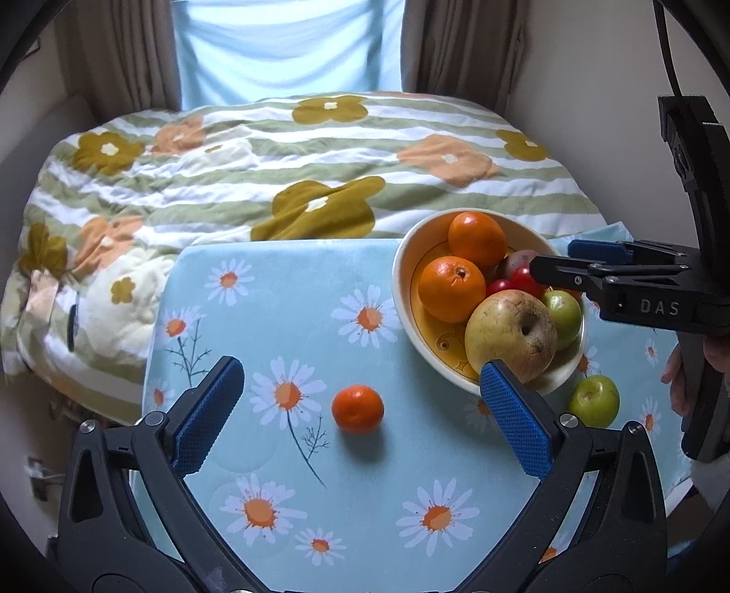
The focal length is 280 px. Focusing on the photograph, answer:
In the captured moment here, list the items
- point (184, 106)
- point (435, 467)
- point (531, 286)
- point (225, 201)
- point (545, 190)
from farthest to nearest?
point (184, 106) > point (545, 190) > point (225, 201) > point (531, 286) > point (435, 467)

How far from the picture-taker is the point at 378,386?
0.693ft

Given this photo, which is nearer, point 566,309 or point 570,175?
point 566,309

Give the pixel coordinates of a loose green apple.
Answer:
(593, 402)

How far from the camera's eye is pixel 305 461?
0.570 feet

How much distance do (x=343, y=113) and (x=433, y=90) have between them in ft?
2.10

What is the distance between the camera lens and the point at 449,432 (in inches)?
7.45

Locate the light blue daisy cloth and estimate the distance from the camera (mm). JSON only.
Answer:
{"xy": [283, 329], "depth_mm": 236}

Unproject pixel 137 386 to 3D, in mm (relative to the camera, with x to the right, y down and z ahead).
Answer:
(-452, 216, 396)

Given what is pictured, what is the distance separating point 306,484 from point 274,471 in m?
0.03

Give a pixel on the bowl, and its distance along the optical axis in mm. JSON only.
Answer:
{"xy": [402, 292], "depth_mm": 224}

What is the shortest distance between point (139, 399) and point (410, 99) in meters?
1.27

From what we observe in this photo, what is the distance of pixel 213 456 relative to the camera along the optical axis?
0.17m

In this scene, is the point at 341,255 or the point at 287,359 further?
the point at 341,255

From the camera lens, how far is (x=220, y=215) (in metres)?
0.58

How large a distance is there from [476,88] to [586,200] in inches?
34.62

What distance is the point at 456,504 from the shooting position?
15.4 centimetres

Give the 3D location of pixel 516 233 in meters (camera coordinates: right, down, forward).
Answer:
(0.170, -0.050, 0.277)

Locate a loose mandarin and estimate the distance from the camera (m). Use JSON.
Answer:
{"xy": [357, 408], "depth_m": 0.173}

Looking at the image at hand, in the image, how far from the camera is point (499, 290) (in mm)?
221

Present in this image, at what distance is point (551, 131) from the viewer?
883 millimetres
